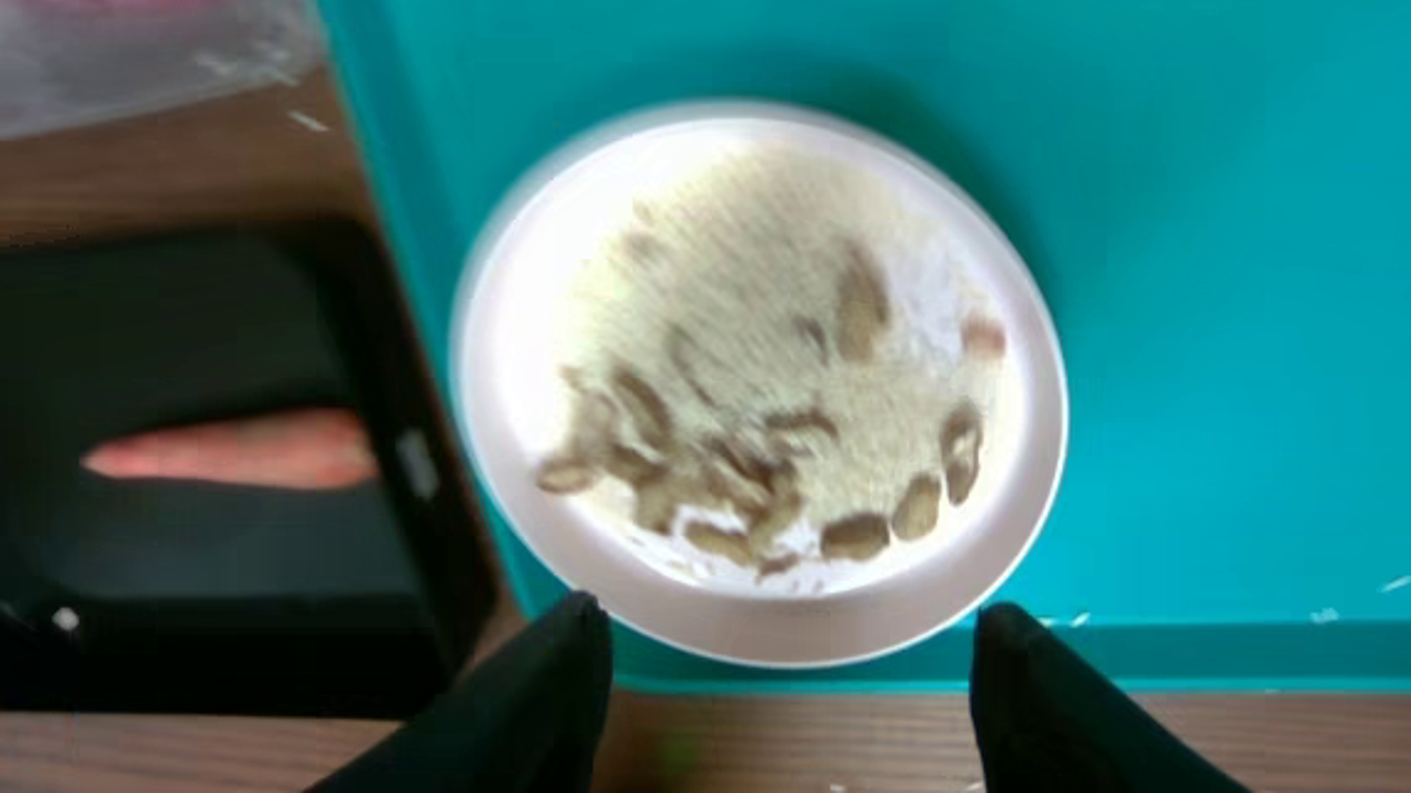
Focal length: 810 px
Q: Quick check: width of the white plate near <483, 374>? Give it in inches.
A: 7.2
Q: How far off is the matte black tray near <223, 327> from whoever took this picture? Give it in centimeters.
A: 28.8
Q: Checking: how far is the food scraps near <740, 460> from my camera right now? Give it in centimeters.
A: 24.8
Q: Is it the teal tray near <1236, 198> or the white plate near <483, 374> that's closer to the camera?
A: teal tray
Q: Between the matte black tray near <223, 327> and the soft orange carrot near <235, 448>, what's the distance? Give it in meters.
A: 0.044
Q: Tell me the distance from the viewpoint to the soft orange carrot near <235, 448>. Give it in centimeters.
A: 28.6
